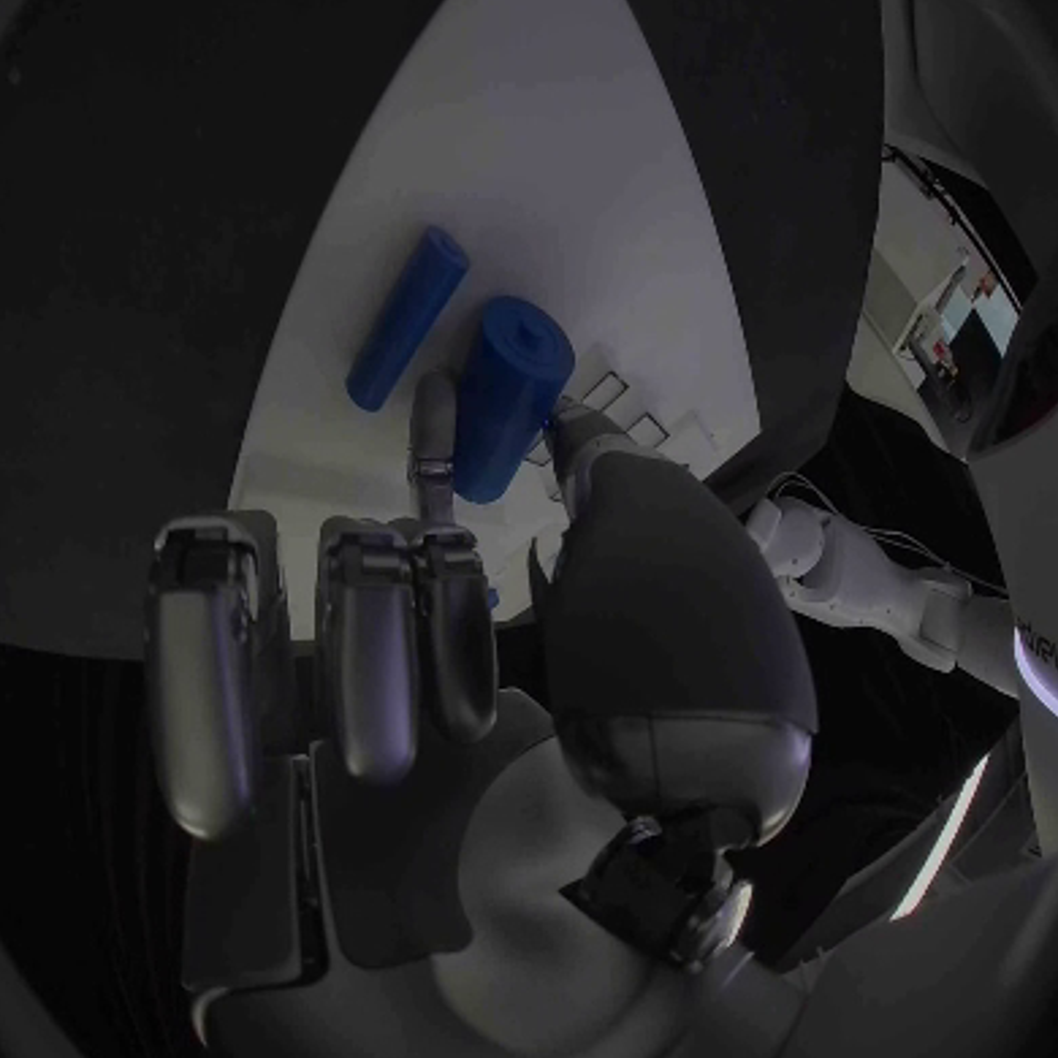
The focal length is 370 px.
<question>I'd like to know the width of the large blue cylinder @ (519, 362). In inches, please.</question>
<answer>1.1 inches.</answer>
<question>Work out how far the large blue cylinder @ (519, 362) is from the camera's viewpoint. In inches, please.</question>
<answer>4.2 inches.</answer>
